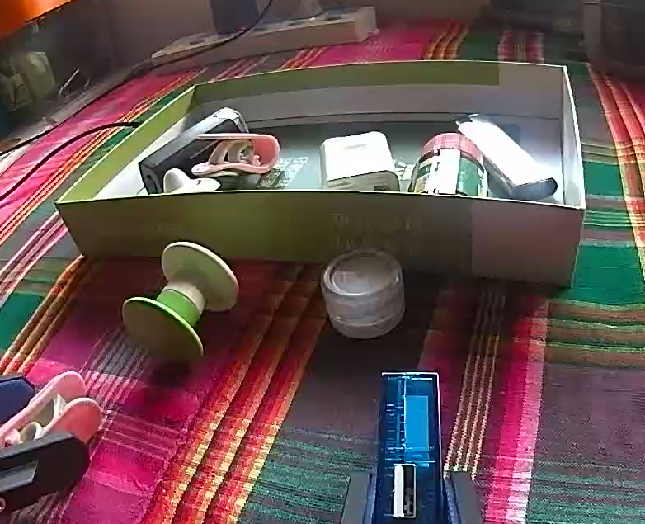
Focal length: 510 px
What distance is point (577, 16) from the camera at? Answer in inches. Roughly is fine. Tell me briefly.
The camera is separated from point (577, 16) by 17 inches.
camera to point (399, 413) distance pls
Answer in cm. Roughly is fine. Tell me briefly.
Relative to the camera, point (399, 413) sits at a depth of 12 centimetres.
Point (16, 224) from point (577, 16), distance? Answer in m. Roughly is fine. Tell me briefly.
From point (16, 224) to point (577, 16) it is 0.53 metres.
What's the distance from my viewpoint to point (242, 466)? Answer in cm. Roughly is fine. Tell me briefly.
The range from the camera to point (242, 466) is 14 centimetres.
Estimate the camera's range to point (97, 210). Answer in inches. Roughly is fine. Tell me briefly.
Measured from the camera, point (97, 210) is 9 inches away.
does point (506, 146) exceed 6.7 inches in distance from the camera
Yes.
